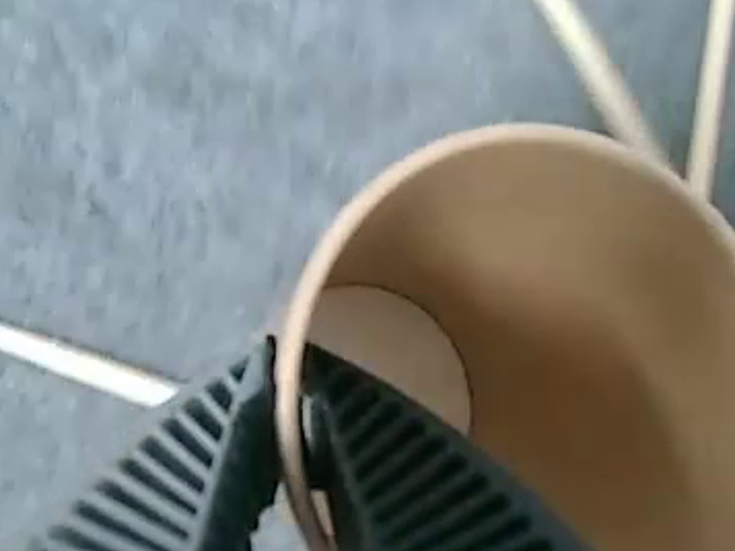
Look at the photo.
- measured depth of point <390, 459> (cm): 10.3
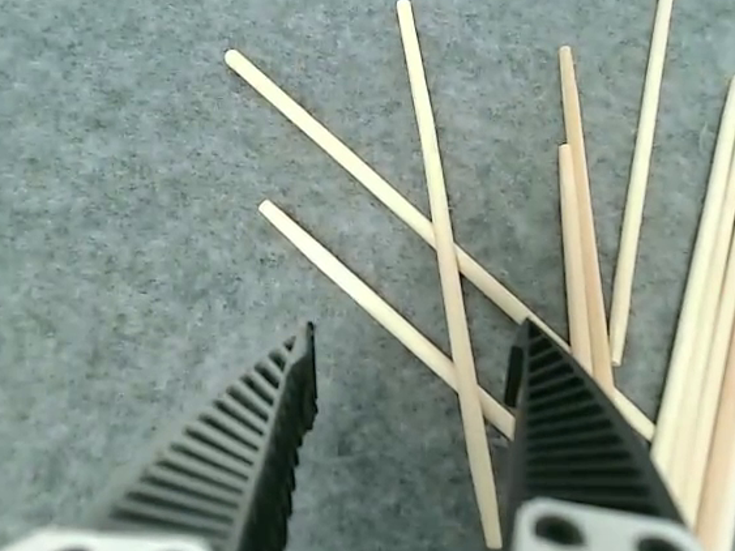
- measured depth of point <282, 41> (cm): 21.7
